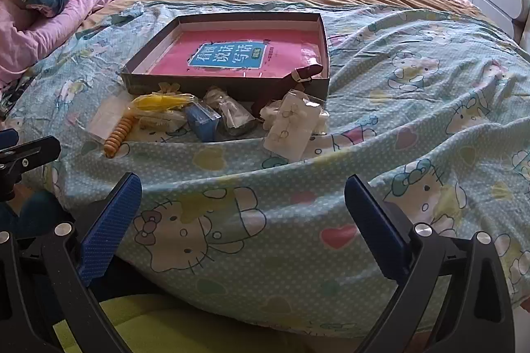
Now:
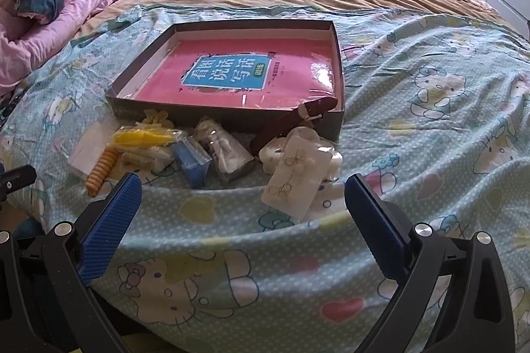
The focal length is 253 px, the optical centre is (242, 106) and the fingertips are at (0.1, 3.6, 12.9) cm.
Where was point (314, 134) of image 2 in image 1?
[305, 95]
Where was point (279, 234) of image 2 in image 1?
[280, 169]
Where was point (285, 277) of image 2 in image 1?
[287, 207]
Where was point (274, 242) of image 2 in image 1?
[276, 177]
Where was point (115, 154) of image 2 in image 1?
[132, 120]
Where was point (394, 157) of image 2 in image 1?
[373, 118]
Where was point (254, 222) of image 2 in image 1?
[258, 166]
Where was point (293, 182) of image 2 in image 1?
[290, 130]
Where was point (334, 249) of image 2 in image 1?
[327, 184]
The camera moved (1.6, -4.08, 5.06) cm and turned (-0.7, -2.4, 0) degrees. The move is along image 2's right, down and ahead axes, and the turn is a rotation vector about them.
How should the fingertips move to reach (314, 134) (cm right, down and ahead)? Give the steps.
In image 1: (305, 95)
Lens distortion: small
Without the rotation = (305, 95) rotated by (0.7, 2.4, 0) degrees = (316, 92)
Shift in y = 92 - 134 = -42 px
Pixels from centre = 92 - 106 = -14 px
Depth = (focal length * move down - pixels from centre * move ahead) / shift = (253 * (-4.08) - (-14) * 5.06) / (-42) = (-1032.24 - (-70.84)) / (-42) = -961.4 / (-42) = 22.9 cm
Right of the camera ≈ 6.7 cm
Down from the camera ≈ 2.6 cm
Offset = (right, down, depth) - fingertips = (6.7, 2.6, 22.9) - (0.1, 3.6, 12.9) = (6.6, -1.0, 10.0) cm
Between the fingers? no
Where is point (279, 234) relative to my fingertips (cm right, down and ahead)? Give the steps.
In image 1: (280, 169)
Lens distortion: too large to triangulate
Depth ≈ 16.6 cm
Right of the camera ≈ 2.7 cm
Down from the camera ≈ 9.3 cm
Offset = (right, down, depth) - fingertips = (2.7, 9.3, 16.6) - (0.1, 3.6, 12.9) = (2.6, 5.7, 3.7) cm
Between the fingers? no
